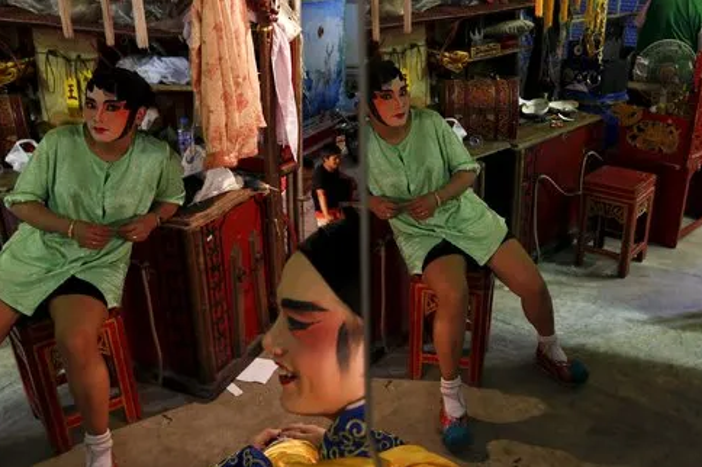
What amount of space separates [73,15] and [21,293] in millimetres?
825

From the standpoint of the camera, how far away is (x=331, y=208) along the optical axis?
0.77 m

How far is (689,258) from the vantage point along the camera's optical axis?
309 centimetres

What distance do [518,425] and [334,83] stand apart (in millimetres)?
1501

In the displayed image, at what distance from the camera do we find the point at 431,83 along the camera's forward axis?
119 cm

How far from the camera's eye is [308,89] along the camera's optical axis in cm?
141

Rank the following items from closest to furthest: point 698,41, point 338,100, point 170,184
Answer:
point 338,100 < point 170,184 < point 698,41

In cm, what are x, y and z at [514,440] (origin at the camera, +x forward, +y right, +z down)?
(210, 50, 64)

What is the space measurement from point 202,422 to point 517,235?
1216 millimetres

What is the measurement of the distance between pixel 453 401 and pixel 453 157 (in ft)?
2.65

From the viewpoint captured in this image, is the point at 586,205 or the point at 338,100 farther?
the point at 586,205

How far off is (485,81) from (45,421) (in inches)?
65.4

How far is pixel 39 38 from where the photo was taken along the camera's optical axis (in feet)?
7.81

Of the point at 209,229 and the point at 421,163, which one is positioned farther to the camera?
the point at 209,229

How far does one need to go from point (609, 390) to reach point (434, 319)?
107cm

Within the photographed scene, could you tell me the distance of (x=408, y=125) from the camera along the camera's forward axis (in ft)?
3.41

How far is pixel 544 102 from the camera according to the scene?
103 inches

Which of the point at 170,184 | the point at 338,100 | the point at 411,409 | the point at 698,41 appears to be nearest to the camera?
the point at 338,100

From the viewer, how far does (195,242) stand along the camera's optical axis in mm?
2236

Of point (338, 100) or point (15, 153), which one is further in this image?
point (15, 153)

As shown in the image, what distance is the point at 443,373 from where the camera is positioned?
67.3 inches

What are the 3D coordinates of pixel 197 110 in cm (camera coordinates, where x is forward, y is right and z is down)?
(223, -49, -39)

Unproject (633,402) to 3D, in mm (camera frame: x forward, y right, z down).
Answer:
(2240, 932, 558)
